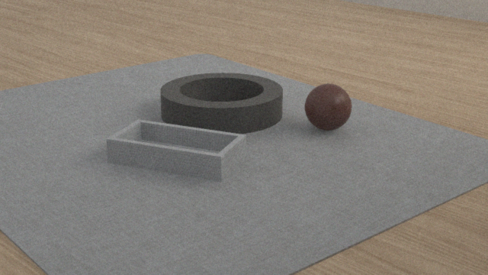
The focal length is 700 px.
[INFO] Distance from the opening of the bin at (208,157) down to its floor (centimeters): 1.5
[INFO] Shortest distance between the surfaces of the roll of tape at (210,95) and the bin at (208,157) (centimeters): 3.6
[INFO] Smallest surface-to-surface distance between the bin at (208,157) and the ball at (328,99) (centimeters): 7.7
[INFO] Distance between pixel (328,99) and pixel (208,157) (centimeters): 13.3
